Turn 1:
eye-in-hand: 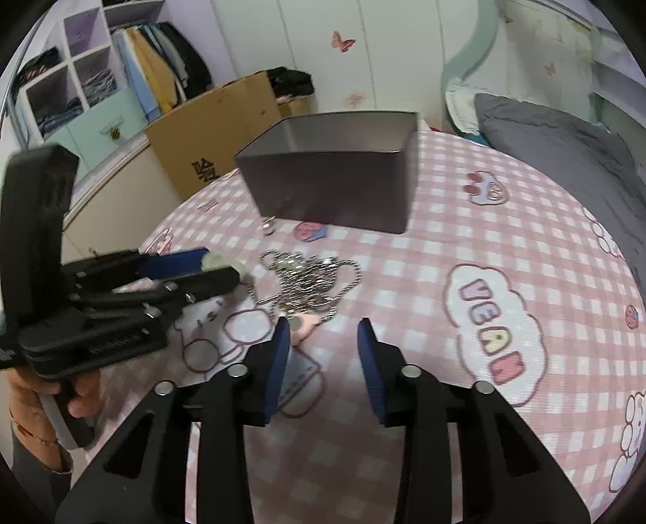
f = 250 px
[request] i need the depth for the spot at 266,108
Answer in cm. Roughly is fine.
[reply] ~80 cm
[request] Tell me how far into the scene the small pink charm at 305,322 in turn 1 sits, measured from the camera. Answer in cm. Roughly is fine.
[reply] ~15 cm
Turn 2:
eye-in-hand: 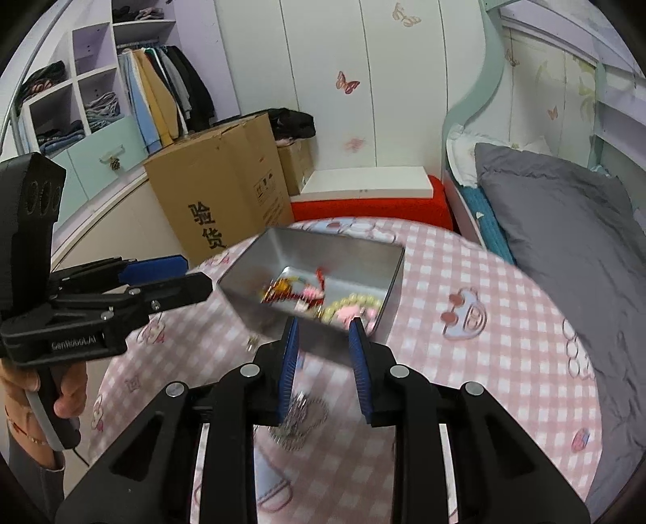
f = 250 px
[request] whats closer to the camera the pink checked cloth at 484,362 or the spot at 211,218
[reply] the pink checked cloth at 484,362
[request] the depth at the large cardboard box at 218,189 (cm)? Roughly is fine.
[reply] ~76 cm
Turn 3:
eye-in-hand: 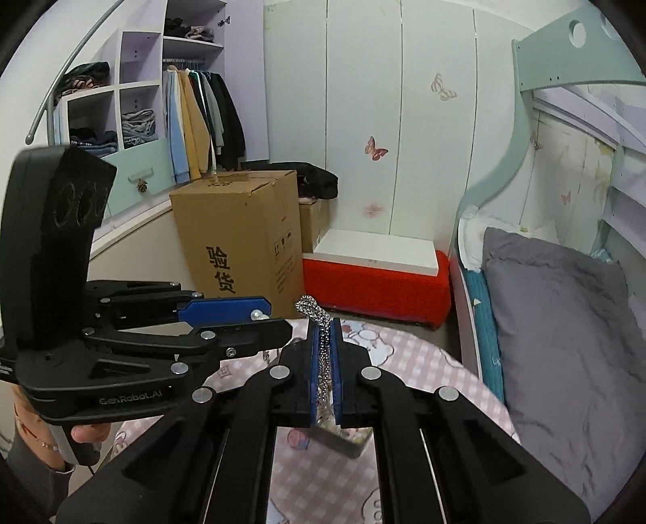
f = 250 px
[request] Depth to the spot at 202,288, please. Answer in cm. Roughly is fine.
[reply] ~108 cm
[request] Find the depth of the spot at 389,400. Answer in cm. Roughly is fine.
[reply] ~6 cm
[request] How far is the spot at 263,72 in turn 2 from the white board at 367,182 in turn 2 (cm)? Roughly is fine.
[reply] ~84 cm
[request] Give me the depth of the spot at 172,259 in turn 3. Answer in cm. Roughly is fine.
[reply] ~94 cm
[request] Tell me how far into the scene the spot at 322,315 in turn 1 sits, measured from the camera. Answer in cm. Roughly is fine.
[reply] ~15 cm
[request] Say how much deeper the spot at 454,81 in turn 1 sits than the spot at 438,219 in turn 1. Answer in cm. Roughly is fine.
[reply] ~71 cm
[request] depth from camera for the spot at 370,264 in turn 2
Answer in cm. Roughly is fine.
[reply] ~23 cm
